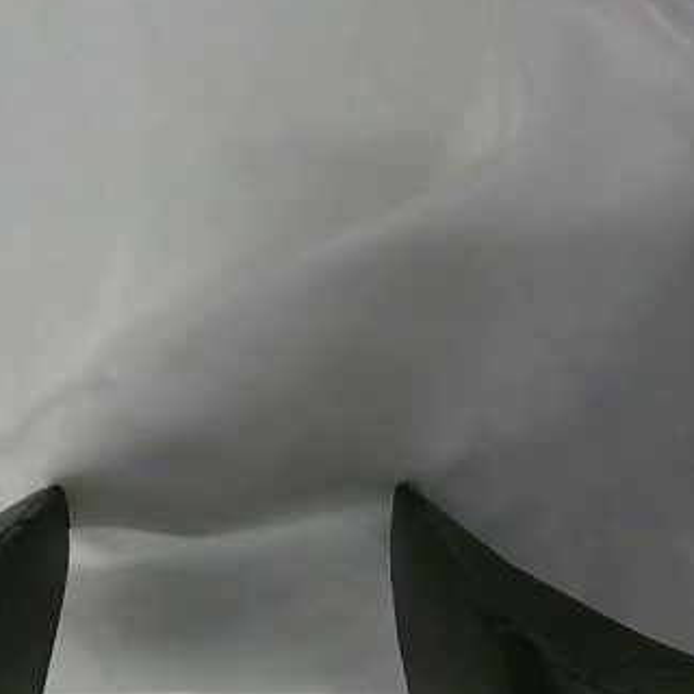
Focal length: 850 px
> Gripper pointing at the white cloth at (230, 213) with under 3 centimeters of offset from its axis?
Nope.
